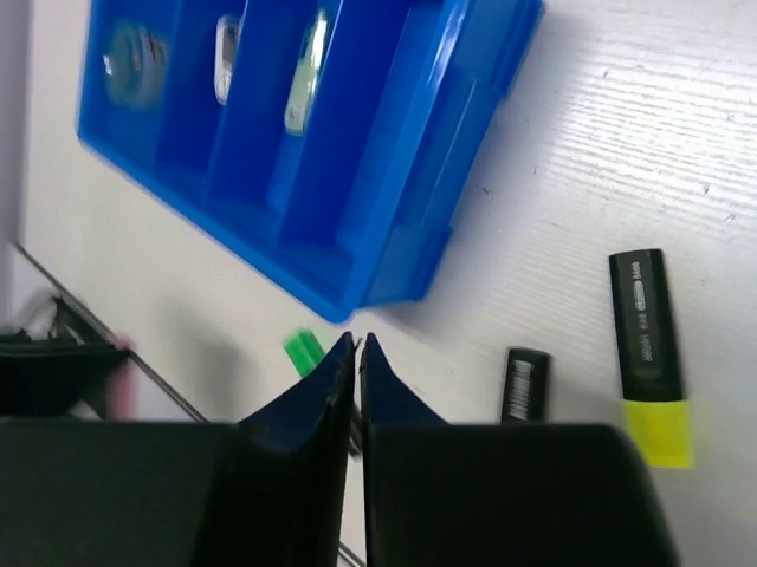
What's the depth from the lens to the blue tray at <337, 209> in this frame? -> 33.0 centimetres
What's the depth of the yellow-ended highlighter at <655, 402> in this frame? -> 21.8 centimetres
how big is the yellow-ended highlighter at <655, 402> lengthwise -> 10.4 centimetres
